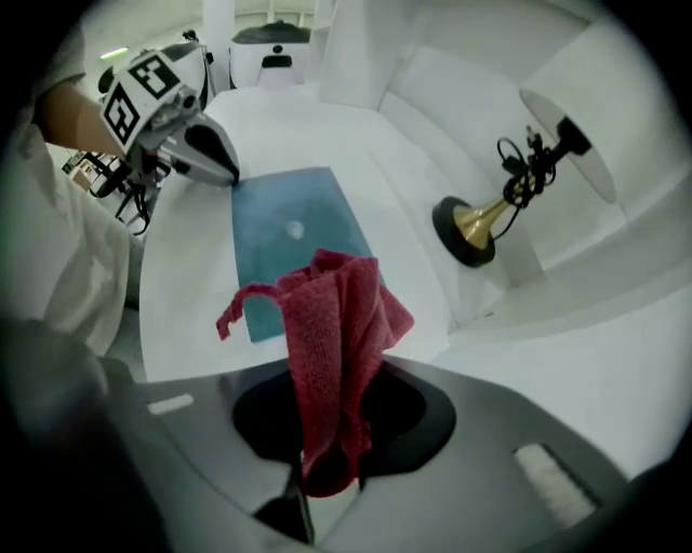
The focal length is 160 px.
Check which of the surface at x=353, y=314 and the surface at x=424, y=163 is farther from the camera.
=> I think the surface at x=424, y=163.
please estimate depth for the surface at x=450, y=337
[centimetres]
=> The camera is 18.6 cm from the surface at x=450, y=337.
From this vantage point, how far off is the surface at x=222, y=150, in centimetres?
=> Close to 15.1 cm.
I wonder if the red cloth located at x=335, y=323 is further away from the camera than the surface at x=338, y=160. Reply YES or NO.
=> NO
